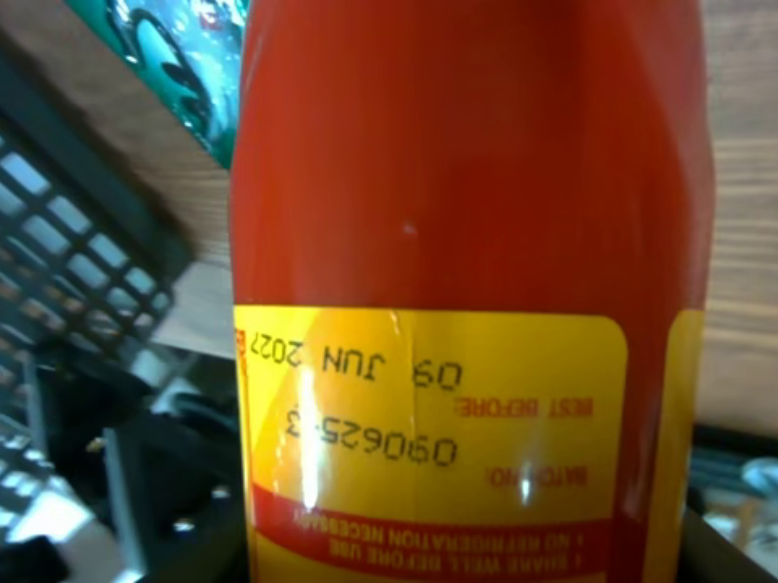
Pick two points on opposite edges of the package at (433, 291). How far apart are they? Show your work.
True size ≈ 6.0 cm
Edge pixels: (235, 291), (704, 291)
Size in the image = 704 − 235 = 469 px
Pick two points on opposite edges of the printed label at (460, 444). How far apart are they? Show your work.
True size ≈ 4.6 cm
Edge pixels: (245, 444), (616, 444)
Size in the image = 616 − 245 = 371 px
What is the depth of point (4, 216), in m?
0.346
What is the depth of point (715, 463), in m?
0.347
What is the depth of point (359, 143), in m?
0.058
